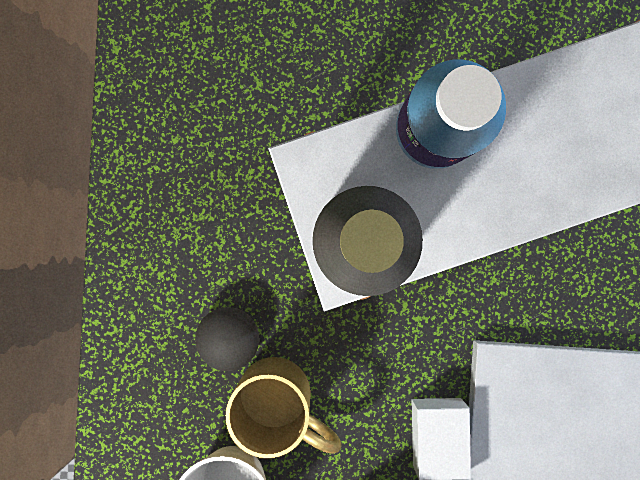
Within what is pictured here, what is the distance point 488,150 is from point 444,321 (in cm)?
31.3

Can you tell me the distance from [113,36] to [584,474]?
58.2 centimetres

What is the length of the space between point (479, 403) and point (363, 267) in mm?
437

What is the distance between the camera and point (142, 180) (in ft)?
2.865

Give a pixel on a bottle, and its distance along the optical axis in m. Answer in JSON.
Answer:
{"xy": [367, 240], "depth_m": 0.450}

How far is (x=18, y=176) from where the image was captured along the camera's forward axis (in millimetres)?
1153

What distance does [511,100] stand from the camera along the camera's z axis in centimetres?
58.9

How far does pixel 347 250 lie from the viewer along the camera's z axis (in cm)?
45.0

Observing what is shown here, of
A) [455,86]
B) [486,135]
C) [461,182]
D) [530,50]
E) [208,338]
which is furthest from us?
[530,50]

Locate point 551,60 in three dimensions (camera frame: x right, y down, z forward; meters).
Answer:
(0.144, -0.111, 0.589)

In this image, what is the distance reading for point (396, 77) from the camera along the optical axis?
0.873 metres

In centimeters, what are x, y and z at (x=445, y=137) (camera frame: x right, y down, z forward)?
(6.4, -5.2, 48.3)

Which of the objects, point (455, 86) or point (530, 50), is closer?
point (455, 86)

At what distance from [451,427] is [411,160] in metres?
0.318

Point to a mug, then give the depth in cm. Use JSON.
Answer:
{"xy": [275, 411], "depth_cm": 87.0}

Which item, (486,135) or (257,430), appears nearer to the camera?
(486,135)

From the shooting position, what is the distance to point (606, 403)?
84.8cm

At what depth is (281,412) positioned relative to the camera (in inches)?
34.24

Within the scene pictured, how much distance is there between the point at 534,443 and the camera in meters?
0.848
